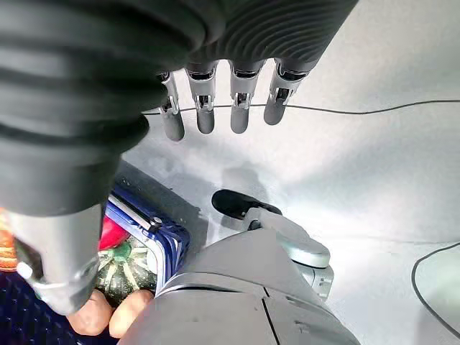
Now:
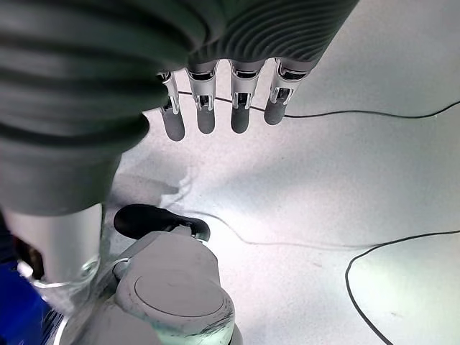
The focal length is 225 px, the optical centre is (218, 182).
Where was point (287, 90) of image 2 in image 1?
on the gripper
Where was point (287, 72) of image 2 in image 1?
on the gripper
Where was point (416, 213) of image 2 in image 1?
out of view
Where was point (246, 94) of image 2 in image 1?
on the gripper
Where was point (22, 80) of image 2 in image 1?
on the gripper
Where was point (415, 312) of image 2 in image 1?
out of view
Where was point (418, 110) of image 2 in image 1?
out of view
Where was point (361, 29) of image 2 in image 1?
out of view
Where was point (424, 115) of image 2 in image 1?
out of view
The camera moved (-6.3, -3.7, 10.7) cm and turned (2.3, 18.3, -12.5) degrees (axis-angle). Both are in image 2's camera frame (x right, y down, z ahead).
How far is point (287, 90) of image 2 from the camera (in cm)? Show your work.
Match in image 1: it moves with the camera, so can't triangulate
Depth by eye ≈ 13.9 cm
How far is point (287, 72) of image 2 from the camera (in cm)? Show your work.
Match in image 1: it moves with the camera, so can't triangulate
Depth by eye ≈ 11.5 cm
